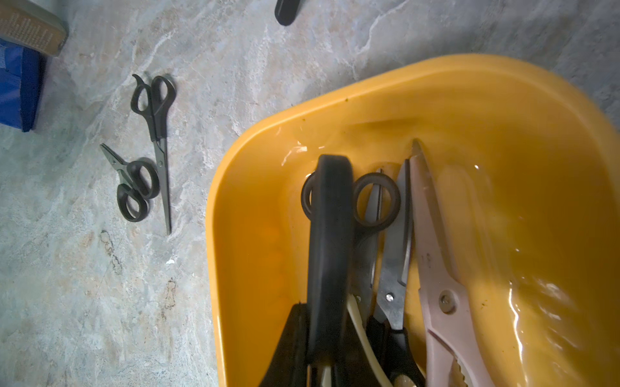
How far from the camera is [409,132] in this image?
0.413 ft

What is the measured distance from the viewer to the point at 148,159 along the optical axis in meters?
0.231

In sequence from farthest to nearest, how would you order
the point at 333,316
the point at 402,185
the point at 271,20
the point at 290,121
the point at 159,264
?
the point at 159,264, the point at 271,20, the point at 402,185, the point at 290,121, the point at 333,316

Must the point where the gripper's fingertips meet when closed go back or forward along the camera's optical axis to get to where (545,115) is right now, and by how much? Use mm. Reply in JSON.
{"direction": "back", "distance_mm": 21}

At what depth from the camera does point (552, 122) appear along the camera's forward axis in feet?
0.238

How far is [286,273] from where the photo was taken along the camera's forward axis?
0.154 m

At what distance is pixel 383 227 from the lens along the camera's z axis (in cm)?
12.9

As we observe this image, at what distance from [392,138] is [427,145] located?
21mm

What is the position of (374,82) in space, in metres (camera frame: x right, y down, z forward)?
(0.024, -0.041, 0.089)

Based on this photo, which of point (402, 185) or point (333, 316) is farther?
point (402, 185)

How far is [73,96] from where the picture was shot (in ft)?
0.913

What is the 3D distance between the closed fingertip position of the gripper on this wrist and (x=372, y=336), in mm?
61

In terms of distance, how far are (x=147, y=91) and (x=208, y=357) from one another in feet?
0.819

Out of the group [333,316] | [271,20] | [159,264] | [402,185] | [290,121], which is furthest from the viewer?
[159,264]

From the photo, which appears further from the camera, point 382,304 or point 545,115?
point 382,304

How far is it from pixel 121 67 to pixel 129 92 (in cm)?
3.2

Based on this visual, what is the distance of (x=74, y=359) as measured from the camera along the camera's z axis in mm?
262

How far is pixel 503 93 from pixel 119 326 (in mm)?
368

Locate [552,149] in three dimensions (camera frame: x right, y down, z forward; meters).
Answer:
(0.085, -0.014, 0.078)

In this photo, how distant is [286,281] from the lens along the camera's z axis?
15.3cm

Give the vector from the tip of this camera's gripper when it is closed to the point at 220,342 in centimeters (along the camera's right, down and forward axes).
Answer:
(-4.8, 1.9, 1.2)

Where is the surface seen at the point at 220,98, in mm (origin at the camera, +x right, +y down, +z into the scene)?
(-88, -80, 201)

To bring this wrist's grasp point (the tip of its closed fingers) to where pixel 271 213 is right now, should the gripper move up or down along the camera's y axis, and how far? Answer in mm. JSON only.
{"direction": "up", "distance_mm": 36}

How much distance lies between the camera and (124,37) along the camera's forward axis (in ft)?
0.816

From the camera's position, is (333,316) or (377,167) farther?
(377,167)

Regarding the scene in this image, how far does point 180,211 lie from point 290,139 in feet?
0.531

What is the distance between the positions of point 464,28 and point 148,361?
38.0 centimetres
